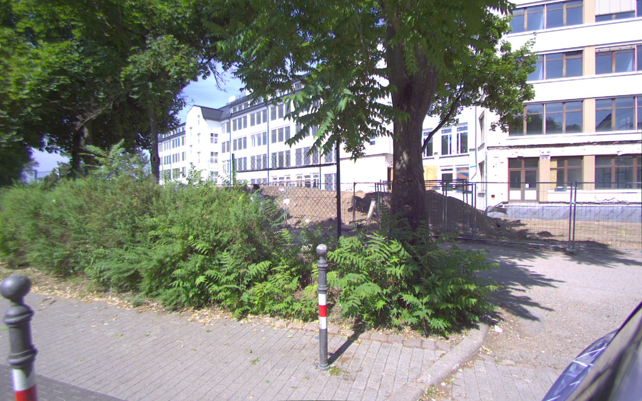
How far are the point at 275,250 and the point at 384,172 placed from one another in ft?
96.6

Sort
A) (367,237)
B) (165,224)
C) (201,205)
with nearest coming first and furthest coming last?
(367,237) < (165,224) < (201,205)

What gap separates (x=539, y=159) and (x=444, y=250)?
2830 cm

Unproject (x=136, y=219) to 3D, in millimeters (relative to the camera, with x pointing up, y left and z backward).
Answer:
(-330, 2752, -5063)

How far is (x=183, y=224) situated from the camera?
4.68 meters

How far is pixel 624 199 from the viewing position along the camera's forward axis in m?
24.4

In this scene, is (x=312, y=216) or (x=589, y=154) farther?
(x=589, y=154)

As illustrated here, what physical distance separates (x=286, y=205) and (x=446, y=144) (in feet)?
103

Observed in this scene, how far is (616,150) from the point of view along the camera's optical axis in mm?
24545

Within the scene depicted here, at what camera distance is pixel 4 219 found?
20.1 feet

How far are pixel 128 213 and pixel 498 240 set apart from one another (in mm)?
10384

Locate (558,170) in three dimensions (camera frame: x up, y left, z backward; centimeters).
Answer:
(195, -1894, -2605)

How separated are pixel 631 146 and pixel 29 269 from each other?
3399 cm

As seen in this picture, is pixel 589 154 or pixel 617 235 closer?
pixel 617 235

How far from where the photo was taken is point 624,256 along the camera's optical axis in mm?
8922

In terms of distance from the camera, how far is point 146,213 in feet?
18.3

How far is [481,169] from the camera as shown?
1248 inches

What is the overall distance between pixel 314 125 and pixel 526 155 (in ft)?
93.0

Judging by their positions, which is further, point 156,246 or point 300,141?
point 156,246

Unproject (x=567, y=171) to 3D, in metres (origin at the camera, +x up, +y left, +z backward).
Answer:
(1.84, -19.42, -25.73)

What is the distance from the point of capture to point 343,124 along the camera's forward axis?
3596 millimetres

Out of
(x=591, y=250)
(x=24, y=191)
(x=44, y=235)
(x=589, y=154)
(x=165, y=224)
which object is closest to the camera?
(x=165, y=224)

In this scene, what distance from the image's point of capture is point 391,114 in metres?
3.29
